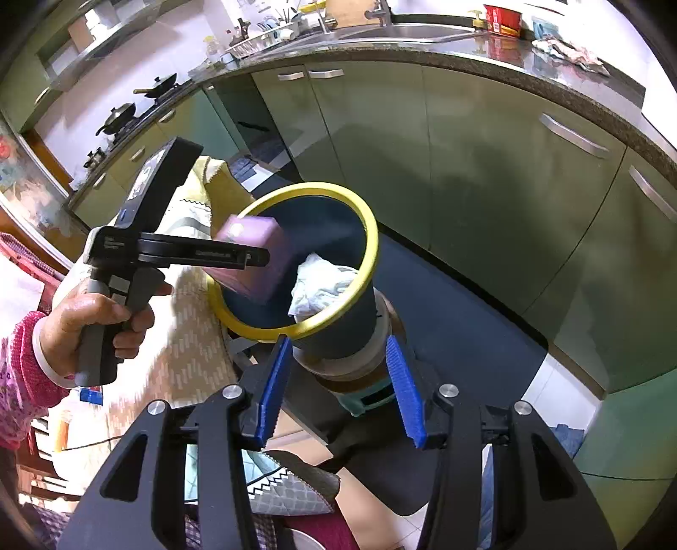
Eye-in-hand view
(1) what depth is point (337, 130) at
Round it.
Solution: Roughly 76 cm
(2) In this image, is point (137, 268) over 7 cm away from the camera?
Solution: Yes
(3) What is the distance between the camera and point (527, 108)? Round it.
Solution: Roughly 27 cm
